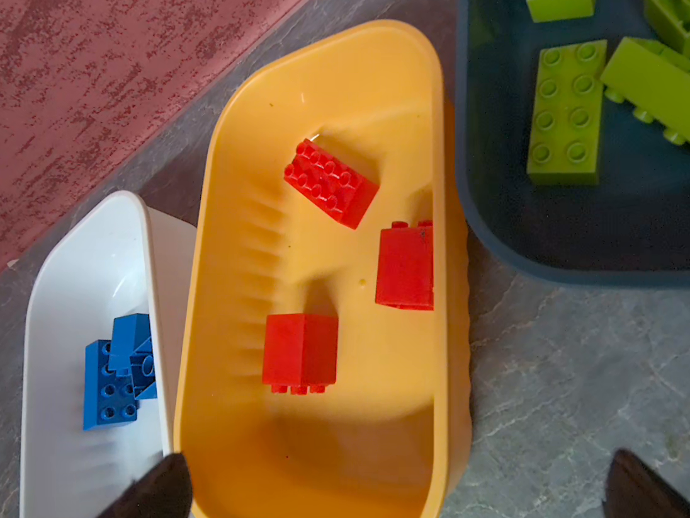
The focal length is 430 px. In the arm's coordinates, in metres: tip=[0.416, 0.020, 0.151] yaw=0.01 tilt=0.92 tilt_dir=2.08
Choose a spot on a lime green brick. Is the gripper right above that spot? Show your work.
Lime green brick: pixel (564, 140)
Spot straight below the gripper: (534, 426)
Error right in the picture ≈ 0.032 m
Error up in the picture ≈ 0.124 m
Picture right, in the arm's axes = (cos(yaw), sin(yaw)) = (cos(0.01), sin(0.01)) = (1.000, 0.010)
Picture up, in the arm's axes = (-sin(yaw), cos(yaw)) = (-0.010, 1.000)
Move = error right × picture right + error up × picture up = 0.032 × (1.000, 0.010) + 0.124 × (-0.010, 1.000) = (0.031, 0.124) m
Target = tip + move = (0.416, 0.020) + (0.031, 0.124) = (0.447, 0.144) m
Length of the move = √(0.031² + 0.124²) = 0.128 m
Lined up (within 0.02 m)? 0.128 ≥ 0.02, so no
